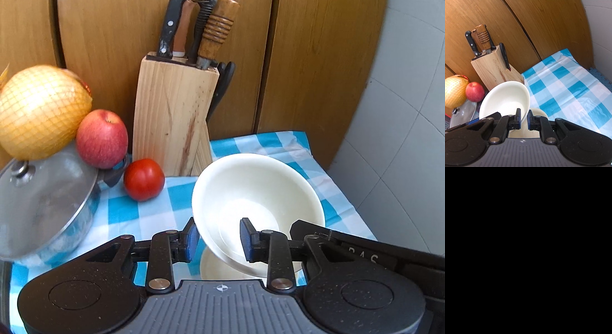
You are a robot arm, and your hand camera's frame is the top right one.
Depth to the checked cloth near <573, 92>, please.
Roughly 27.7cm.
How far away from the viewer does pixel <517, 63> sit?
I'd say 43.9cm.
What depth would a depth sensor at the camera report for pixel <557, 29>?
Maybe 38.4cm.
